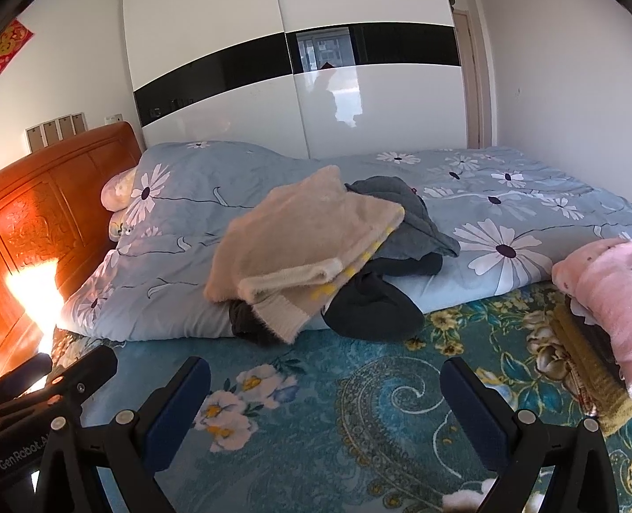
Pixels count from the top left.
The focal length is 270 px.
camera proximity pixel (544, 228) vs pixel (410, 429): Pixel (410, 429).
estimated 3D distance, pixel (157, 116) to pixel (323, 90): 109 cm.
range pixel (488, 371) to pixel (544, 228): 39 cm.
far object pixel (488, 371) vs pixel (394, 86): Pixel (394, 86).
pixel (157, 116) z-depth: 141 cm.
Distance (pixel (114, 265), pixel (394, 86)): 162 cm.
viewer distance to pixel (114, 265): 68 cm.
